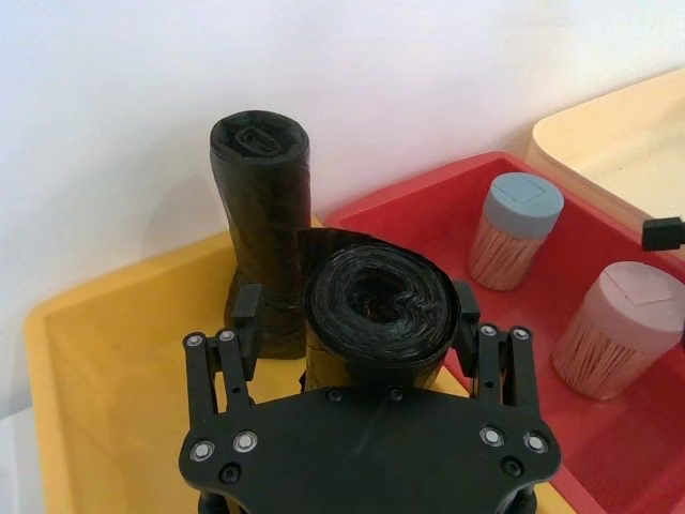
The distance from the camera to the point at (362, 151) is 29.6 centimeters.
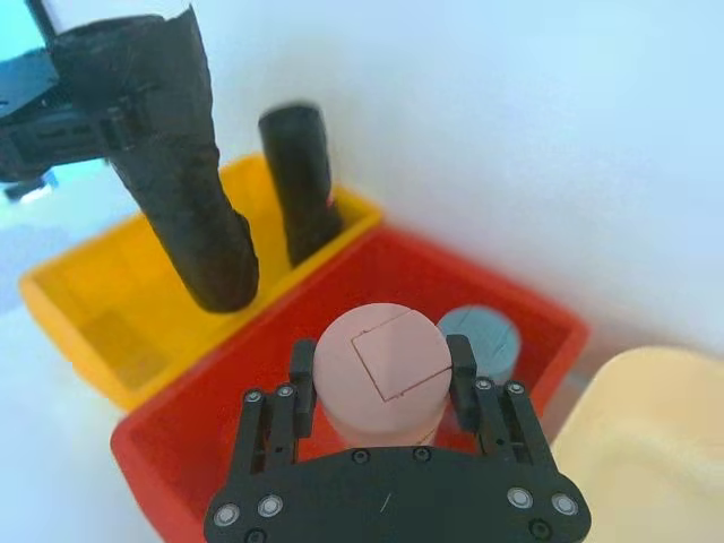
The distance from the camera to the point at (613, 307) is 29.0 centimeters.
